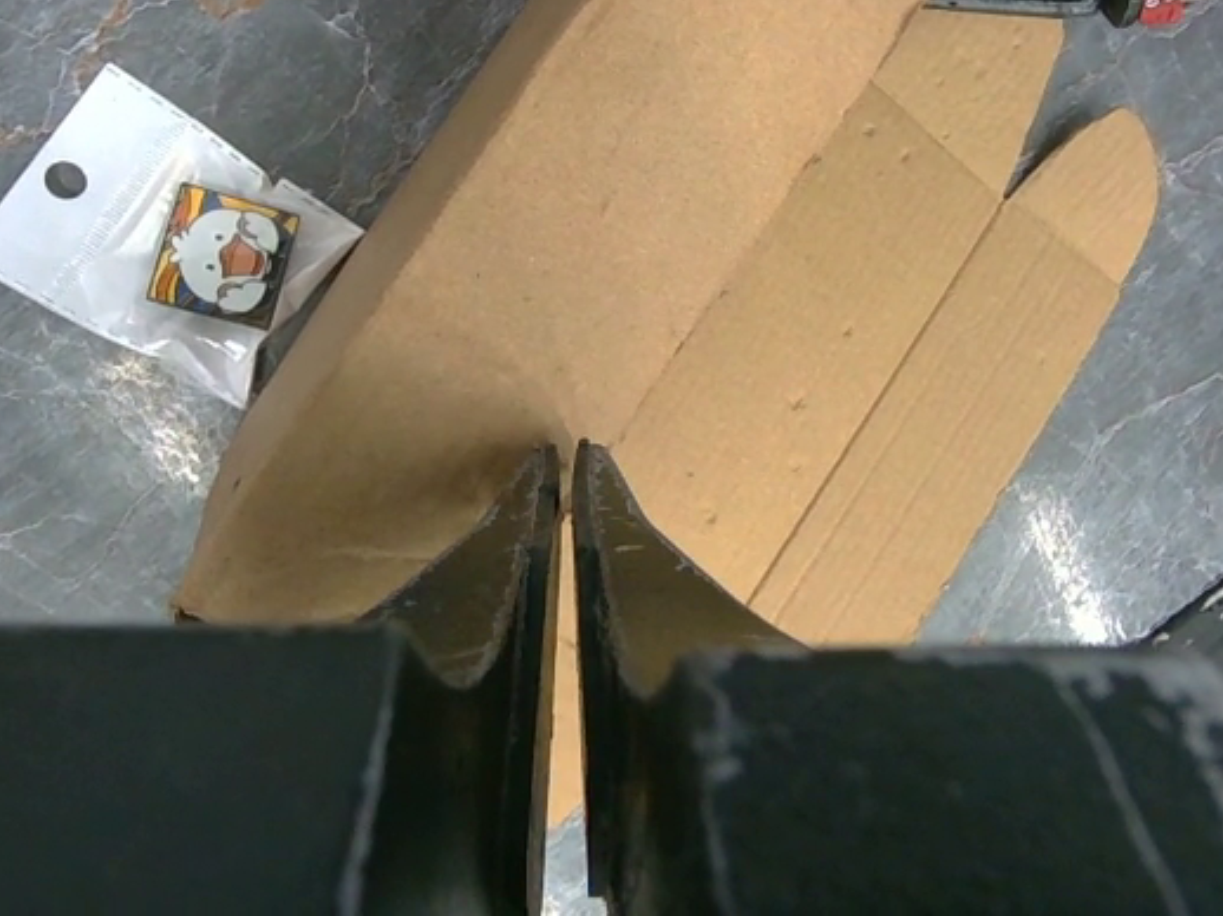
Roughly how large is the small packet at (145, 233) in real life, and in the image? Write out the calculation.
Real span ≈ 6.1 cm
Edge pixels: (33, 159), (279, 321)
Span in the image = √((279 - 33)² + (321 - 159)²) = 295 px
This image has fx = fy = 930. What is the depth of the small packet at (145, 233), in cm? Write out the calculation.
Depth = focal length × real span / span in the image = 930 × 6.1 / 295 = 19.2 cm
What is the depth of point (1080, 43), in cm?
26.6
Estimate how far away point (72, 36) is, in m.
0.196
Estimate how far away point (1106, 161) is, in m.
0.271
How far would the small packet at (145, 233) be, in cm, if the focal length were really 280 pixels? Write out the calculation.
Depth = focal length × real span / span in the image = 280 × 6.1 / 295 = 5.8 cm
